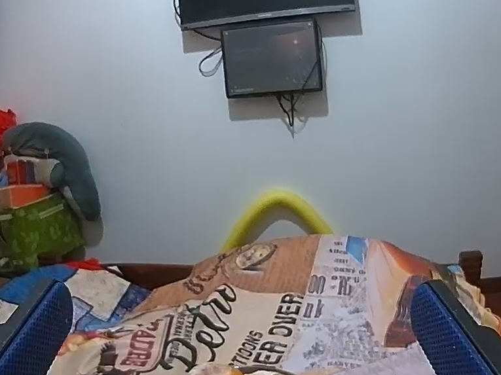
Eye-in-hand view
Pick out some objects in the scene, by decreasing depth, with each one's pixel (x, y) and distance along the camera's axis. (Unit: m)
yellow foam tube: [239, 235]; 1.768 m
small black monitor: [271, 58]; 1.556 m

